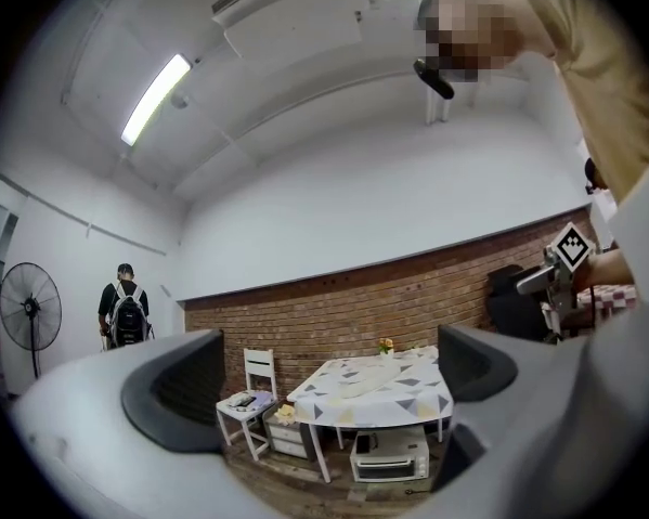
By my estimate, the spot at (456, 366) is 7.6cm from the camera.
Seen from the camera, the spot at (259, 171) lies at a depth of 189.6cm.
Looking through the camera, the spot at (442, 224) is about 98.4cm away.
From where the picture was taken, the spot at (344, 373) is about 85.4cm away.
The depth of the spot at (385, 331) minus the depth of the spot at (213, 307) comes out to -71.8cm.
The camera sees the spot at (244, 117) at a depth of 141.4cm.
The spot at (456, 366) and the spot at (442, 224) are 122.5cm apart.
